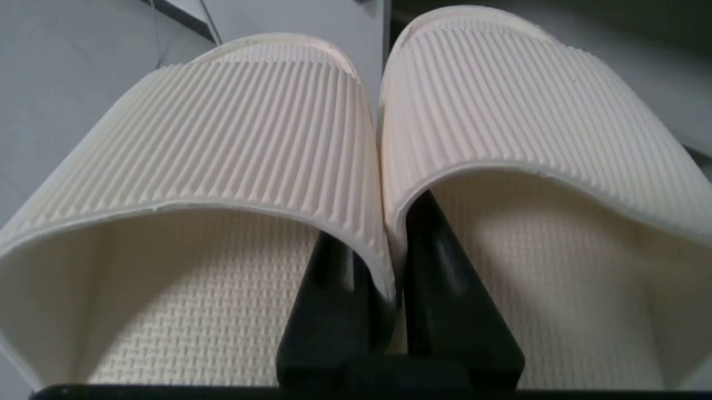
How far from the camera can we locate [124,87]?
4.129 ft
